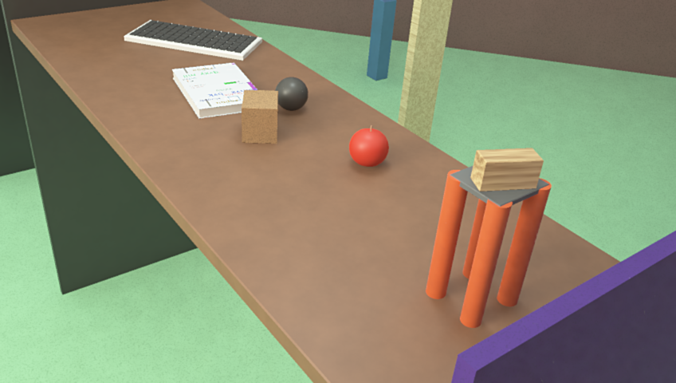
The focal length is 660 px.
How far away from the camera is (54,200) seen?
1.949m

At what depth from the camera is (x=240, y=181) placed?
108.9 centimetres

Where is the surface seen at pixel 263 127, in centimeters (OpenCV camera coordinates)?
(-13.4, -11.6, 118.5)

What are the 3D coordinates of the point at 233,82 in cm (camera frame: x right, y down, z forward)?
(-21.9, -22.7, 137.1)

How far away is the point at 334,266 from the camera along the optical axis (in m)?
0.922

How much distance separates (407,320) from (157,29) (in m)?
1.088

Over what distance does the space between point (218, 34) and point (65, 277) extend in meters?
1.002

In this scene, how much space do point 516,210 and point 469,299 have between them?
0.306m

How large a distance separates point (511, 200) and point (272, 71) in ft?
2.825

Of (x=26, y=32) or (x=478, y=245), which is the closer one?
(x=478, y=245)

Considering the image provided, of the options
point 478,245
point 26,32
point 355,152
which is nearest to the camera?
point 478,245

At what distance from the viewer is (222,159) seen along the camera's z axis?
1144 mm

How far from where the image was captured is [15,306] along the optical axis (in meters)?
2.065

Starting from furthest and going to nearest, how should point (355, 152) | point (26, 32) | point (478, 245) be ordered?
point (26, 32), point (355, 152), point (478, 245)

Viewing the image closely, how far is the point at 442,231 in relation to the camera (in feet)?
2.702

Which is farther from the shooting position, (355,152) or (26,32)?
(26,32)

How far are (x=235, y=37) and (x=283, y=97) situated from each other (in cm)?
39.5

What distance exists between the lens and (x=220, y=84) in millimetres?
1357

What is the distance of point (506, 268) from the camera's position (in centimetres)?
85.6

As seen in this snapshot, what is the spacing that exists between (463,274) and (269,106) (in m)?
0.472

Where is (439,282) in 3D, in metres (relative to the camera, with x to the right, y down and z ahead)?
(0.133, 0.119, 0.863)

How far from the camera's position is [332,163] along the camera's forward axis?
116.2 cm

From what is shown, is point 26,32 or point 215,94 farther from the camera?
point 26,32
